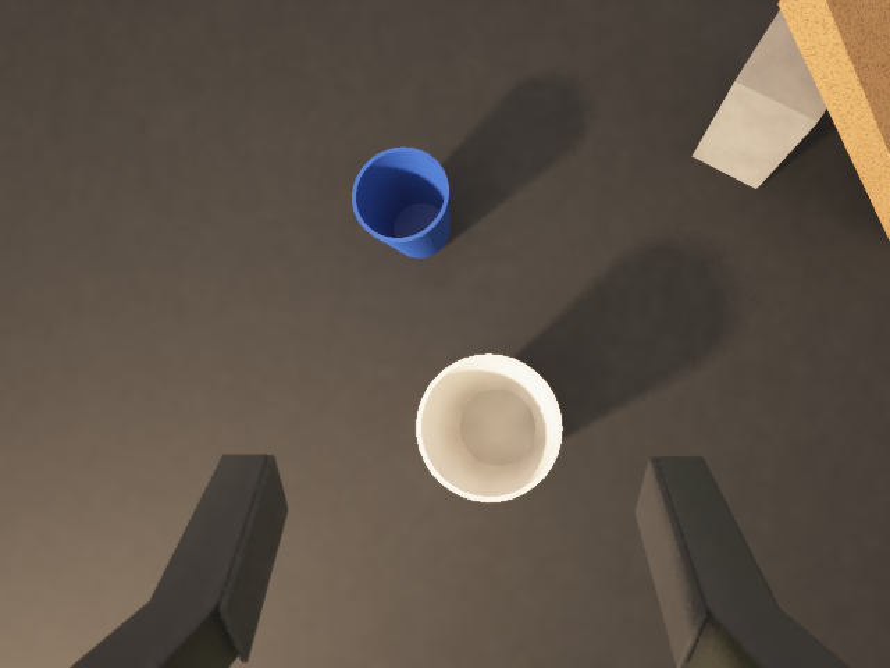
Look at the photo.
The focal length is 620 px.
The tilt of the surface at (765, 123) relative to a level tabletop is 90 degrees.
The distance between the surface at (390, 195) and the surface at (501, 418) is 0.191 meters.
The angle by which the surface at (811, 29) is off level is 90 degrees.
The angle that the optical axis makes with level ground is 78 degrees.
